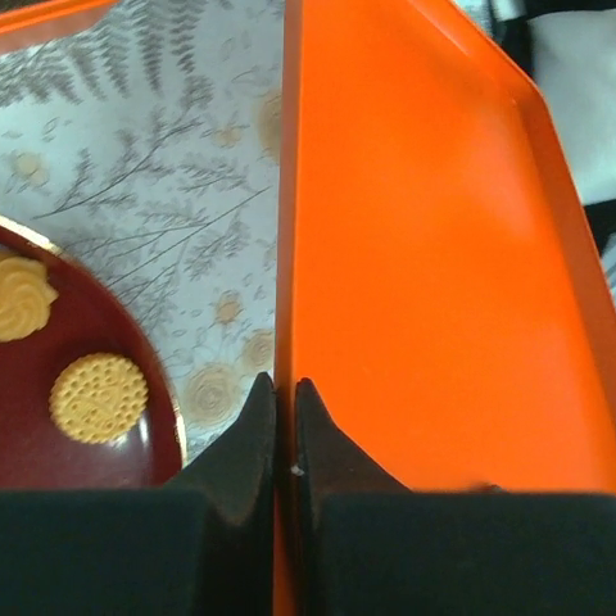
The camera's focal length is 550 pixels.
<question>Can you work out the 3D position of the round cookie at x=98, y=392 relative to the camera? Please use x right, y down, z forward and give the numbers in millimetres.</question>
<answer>(-103, 40, 282)</answer>
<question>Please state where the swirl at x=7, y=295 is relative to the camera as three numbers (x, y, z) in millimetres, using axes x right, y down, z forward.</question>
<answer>(-133, -8, 249)</answer>
